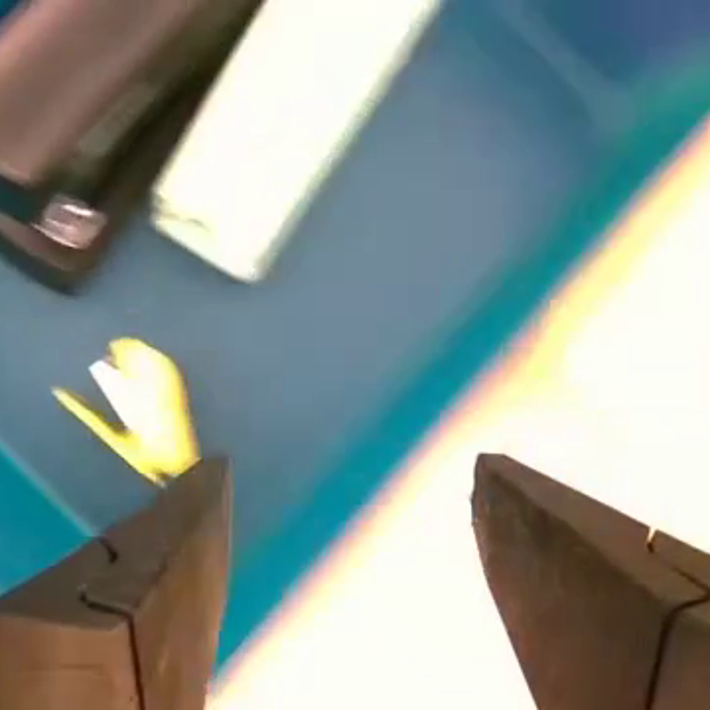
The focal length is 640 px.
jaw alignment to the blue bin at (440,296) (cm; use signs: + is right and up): +4.0, +0.3
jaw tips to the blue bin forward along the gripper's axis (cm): 11.0
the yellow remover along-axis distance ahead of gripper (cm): 7.3
